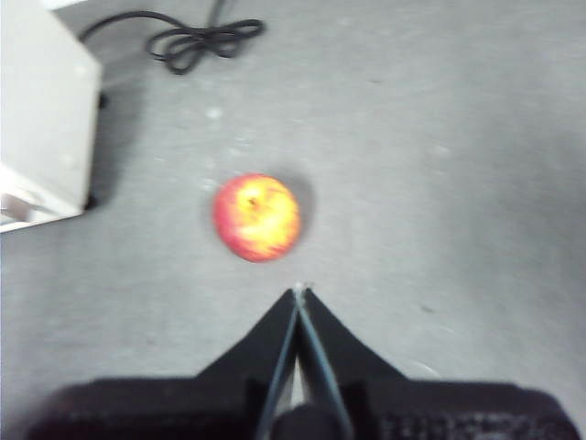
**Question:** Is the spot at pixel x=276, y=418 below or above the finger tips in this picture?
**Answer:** below

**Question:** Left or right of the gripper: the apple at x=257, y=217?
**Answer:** left

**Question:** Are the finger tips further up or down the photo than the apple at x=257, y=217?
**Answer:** down

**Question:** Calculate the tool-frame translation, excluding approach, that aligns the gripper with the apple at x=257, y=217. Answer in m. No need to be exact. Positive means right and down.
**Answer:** (-0.03, 0.05)

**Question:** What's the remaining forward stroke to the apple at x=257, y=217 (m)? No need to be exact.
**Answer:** 0.20

